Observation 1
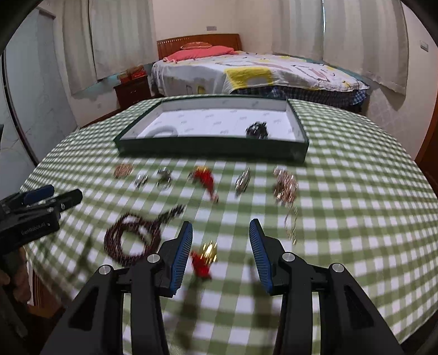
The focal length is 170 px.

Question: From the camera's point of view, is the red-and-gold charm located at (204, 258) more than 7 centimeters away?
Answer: yes

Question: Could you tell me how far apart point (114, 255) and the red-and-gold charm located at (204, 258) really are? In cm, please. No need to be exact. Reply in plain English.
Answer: Around 10 centimeters.

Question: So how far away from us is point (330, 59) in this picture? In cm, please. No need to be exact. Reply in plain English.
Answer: Roughly 113 centimeters from the viewpoint.

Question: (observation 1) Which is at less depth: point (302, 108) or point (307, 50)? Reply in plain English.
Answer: I'd say point (302, 108).

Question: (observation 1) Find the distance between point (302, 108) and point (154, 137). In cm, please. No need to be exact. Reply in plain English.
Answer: Approximately 43 centimeters.

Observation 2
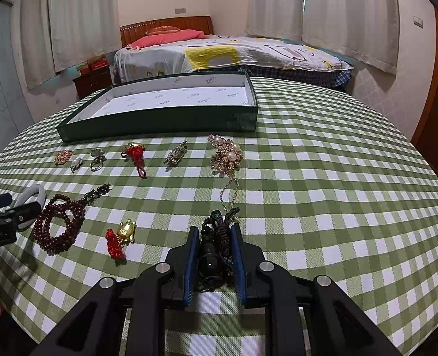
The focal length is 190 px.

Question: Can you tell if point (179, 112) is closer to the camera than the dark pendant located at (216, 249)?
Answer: no

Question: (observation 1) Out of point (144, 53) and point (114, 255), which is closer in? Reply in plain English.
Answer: Should be point (114, 255).

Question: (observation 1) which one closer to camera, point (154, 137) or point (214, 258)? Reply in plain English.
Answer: I'd say point (214, 258).

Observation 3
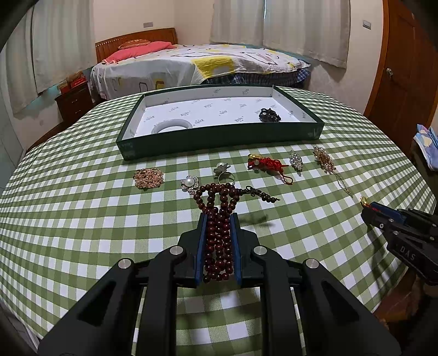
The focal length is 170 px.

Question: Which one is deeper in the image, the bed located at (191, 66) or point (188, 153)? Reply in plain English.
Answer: The bed located at (191, 66), it's more distant.

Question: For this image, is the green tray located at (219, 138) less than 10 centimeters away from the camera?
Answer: no

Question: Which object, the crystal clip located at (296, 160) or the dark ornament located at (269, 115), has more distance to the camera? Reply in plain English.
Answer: The dark ornament is deeper.

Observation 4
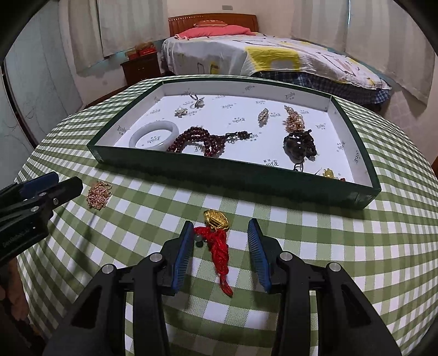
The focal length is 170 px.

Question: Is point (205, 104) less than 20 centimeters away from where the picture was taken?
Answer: no

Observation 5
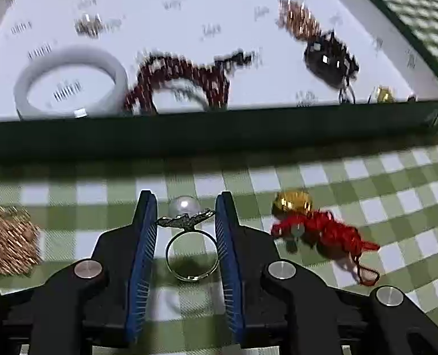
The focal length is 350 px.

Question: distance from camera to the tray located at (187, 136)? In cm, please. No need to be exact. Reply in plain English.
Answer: The depth is 17 centimeters.

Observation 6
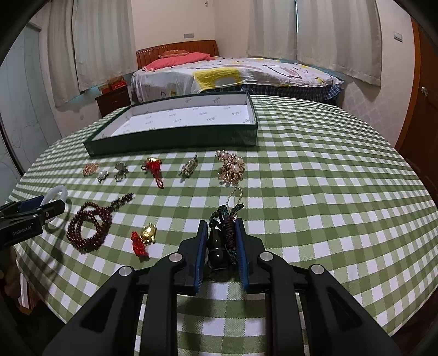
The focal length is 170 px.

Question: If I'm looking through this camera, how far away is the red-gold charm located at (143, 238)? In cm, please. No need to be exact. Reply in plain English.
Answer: 14 centimeters or so.

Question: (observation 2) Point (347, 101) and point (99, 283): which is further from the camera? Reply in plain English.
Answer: Point (347, 101) lies farther out.

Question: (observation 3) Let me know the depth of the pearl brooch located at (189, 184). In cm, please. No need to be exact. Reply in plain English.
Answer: 18 centimeters or so.

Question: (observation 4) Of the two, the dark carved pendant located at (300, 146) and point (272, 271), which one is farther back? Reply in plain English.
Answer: The farther one is the dark carved pendant located at (300, 146).

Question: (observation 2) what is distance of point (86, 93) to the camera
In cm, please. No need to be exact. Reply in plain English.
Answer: The camera is 163 centimeters from point (86, 93).

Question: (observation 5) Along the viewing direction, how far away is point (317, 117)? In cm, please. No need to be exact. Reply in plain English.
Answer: 18 centimeters.

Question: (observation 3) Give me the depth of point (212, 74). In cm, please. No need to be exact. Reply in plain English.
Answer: 58 centimeters, roughly.

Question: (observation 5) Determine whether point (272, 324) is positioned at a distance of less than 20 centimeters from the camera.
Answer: yes

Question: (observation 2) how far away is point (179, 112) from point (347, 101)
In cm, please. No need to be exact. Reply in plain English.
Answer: It's about 42 centimeters.

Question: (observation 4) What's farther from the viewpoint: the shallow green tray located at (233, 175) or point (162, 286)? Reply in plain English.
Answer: The shallow green tray located at (233, 175) is further away.

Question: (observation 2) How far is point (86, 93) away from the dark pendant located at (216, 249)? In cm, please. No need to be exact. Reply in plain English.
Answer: Around 240 centimeters.

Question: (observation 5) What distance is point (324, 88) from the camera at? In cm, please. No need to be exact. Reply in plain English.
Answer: I'd say 23 centimeters.

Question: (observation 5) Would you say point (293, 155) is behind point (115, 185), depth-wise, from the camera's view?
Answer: yes

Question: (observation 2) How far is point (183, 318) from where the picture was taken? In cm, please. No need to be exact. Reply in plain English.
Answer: It's roughly 9 centimeters from the lens.

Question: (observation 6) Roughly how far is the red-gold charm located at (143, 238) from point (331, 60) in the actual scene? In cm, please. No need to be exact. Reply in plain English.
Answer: Best guess: 178 centimeters.

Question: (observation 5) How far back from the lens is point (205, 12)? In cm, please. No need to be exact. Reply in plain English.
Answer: Point (205, 12) sits about 26 centimeters away.

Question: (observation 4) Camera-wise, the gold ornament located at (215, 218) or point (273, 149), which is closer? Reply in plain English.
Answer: The gold ornament located at (215, 218) is the nearer one.

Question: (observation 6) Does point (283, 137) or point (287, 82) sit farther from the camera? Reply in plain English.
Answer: Point (287, 82) is the farther one.

